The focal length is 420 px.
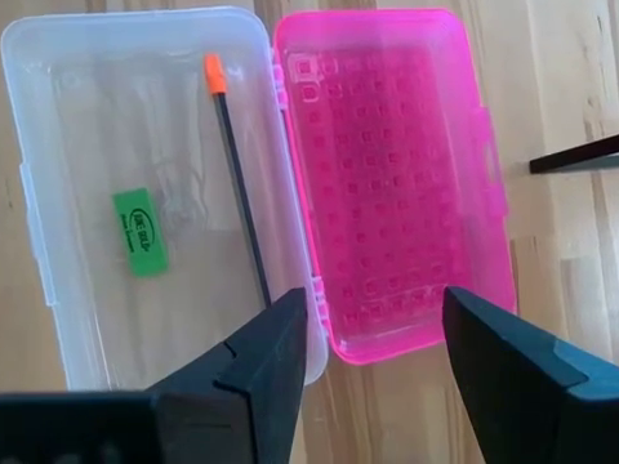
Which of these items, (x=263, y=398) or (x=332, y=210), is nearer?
(x=263, y=398)

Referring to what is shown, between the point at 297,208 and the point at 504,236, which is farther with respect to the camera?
the point at 504,236

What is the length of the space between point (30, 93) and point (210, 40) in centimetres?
10.1

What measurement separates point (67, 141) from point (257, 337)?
227 mm

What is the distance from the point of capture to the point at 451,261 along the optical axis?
29.9cm

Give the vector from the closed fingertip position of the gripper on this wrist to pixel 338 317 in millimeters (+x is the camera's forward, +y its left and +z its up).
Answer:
(171, -1, -38)

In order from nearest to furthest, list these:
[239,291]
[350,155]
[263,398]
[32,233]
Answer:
[263,398], [32,233], [239,291], [350,155]

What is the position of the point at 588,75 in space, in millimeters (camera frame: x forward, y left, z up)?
(340, -241, 135)

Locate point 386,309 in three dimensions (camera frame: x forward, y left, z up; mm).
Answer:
(287, -54, -54)

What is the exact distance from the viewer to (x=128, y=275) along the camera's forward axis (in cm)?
25.2

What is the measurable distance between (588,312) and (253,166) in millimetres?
296

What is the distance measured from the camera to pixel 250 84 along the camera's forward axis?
0.269 meters

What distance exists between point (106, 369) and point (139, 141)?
0.135 m

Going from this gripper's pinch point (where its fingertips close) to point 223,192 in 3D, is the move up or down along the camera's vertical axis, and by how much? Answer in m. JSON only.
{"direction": "up", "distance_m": 0.044}

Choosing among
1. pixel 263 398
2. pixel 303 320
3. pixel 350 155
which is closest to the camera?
pixel 263 398

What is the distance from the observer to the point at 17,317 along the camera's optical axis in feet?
0.787

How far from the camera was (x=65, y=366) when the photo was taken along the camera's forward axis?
9.60 inches

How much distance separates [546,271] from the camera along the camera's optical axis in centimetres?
32.1

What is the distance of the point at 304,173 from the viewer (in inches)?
10.96

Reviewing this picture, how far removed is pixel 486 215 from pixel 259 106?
0.580 ft

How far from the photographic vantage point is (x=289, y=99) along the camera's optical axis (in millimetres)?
279

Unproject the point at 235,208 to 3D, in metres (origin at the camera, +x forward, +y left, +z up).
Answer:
(0.266, 0.046, 0.015)

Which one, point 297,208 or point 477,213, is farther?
point 477,213

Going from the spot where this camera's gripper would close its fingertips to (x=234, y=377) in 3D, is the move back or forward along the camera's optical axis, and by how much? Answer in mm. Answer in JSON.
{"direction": "back", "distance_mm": 46}

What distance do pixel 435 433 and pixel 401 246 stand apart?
0.138 metres

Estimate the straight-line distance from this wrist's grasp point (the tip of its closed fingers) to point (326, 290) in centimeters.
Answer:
17.1

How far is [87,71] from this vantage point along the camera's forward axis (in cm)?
25.1
